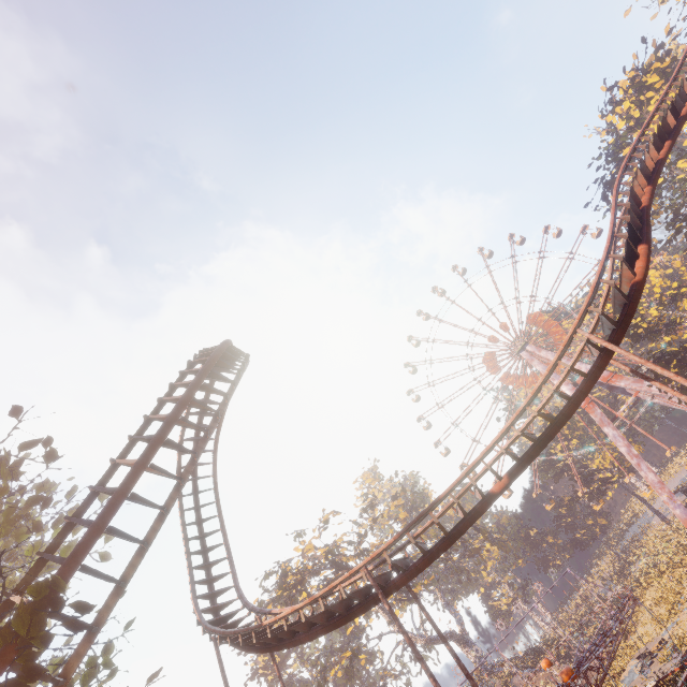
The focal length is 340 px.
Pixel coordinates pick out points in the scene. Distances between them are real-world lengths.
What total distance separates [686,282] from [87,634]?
4727 centimetres

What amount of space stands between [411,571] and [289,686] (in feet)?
187

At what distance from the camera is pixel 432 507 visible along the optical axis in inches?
437

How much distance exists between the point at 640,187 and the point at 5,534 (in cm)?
2632

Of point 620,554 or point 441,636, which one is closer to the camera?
point 441,636

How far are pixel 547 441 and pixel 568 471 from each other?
170ft

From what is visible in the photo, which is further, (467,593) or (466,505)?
(466,505)

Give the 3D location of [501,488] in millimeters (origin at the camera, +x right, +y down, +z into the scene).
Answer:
(5380, 4942, 11672)

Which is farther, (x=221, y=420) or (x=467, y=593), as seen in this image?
(x=467, y=593)

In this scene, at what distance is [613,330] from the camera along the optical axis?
10820 millimetres

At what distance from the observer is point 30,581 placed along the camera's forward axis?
27.7 feet

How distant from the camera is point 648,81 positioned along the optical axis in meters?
36.7

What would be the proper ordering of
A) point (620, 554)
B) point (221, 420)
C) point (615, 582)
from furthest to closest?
point (620, 554) → point (615, 582) → point (221, 420)

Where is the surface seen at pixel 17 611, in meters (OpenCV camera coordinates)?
(-6.63, 5.45, 6.99)

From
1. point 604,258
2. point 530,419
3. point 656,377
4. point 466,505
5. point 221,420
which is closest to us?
point 604,258

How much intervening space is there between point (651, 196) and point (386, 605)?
17601 millimetres

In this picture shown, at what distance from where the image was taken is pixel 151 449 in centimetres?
1034

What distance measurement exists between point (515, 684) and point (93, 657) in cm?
4570

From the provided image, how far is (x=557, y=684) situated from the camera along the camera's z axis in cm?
1203

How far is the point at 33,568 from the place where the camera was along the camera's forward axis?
8609 mm

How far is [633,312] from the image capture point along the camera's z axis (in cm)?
1066

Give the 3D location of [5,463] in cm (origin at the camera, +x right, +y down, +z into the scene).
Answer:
(-1103, 391, 1122)

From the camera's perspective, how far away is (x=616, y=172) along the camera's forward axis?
129 ft
